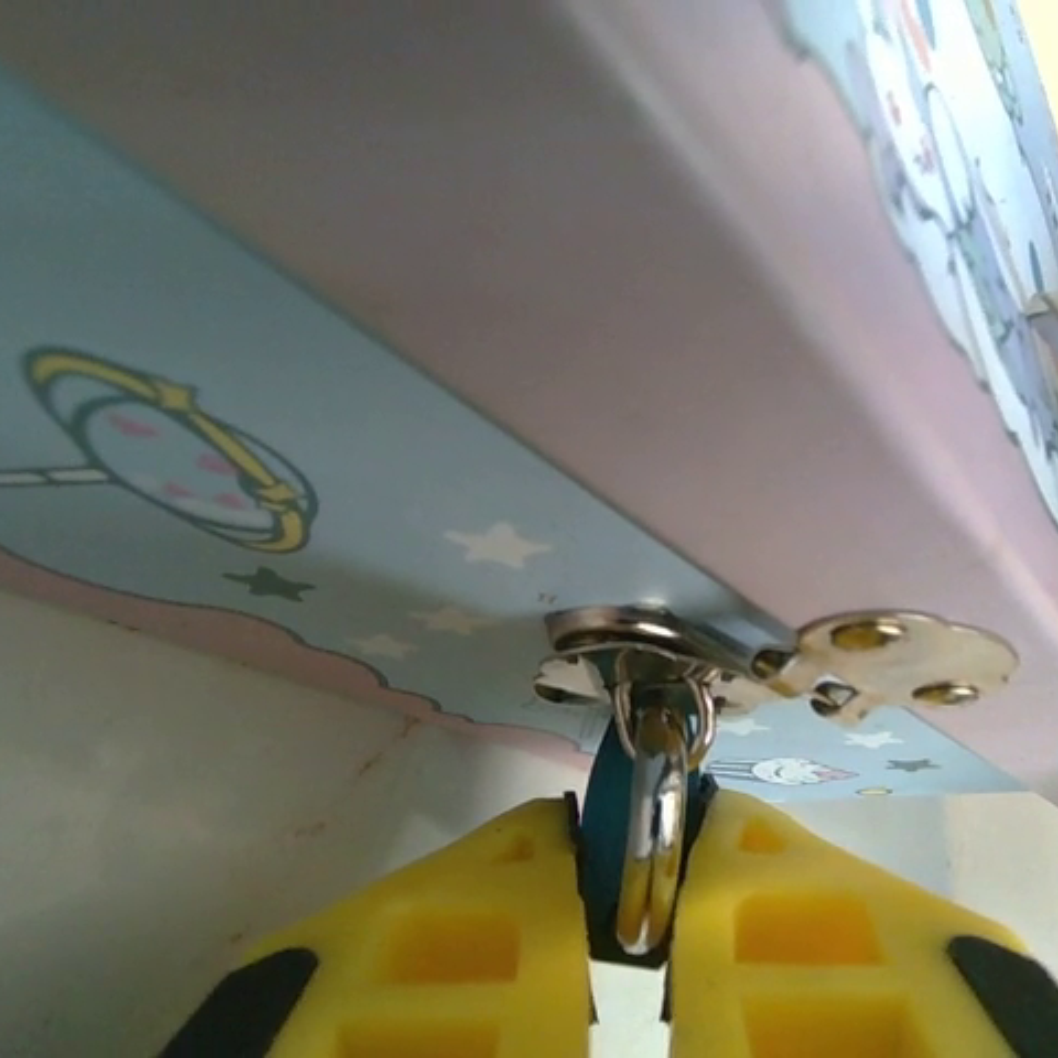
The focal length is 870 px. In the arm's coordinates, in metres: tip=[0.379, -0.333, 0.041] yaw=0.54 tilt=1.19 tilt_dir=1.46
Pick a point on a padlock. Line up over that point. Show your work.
Padlock: pixel (655, 843)
Where the gripper would land: (452, 855)
Offset right in the image ~ -0.017 m, after correcting for the viewing angle (in raw pixels, the point is right of the landing spot)
Offset up in the image ~ 0.000 m
Image right, in the arm's axes = (cos(yaw), sin(yaw)) = (cos(0.54), sin(0.54)) = (0.858, 0.514)
Image up, in the arm's axes = (-sin(yaw), cos(yaw)) = (-0.514, 0.858)
Move = offset right * image right + offset up * image up = -0.017 * (0.858, 0.514) + 0.000 * (-0.514, 0.858) = (-0.015, -0.009) m
Target = tip + move = (0.379, -0.333) + (-0.015, -0.009) = (0.364, -0.342) m
Length of the move = sqrt((-0.015)**2 + (-0.009)**2) = 0.017 m
Lined up before the move (within 0.02 m)? 0.017 < 0.02, so yes
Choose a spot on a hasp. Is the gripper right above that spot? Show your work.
Hasp: pixel (915, 651)
Where the gripper would land: (452, 855)
Offset right in the image ~ -0.014 m, after correcting for the viewing angle (in raw pixels, the point is right of the landing spot)
Offset up in the image ~ 0.013 m
Image right, in the arm's axes = (cos(yaw), sin(yaw)) = (cos(0.54), sin(0.54)) = (0.858, 0.514)
Image up, in the arm's axes = (-sin(yaw), cos(yaw)) = (-0.514, 0.858)
Move = offset right * image right + offset up * image up = -0.014 * (0.858, 0.514) + 0.013 * (-0.514, 0.858) = (-0.019, 0.004) m
Target = tip + move = (0.379, -0.333) + (-0.019, 0.004) = (0.360, -0.329) m
Length of the move = sqrt((-0.019)**2 + 0.004**2) = 0.019 m
Lined up (within 0.02 m)? 0.019 < 0.02, so yes
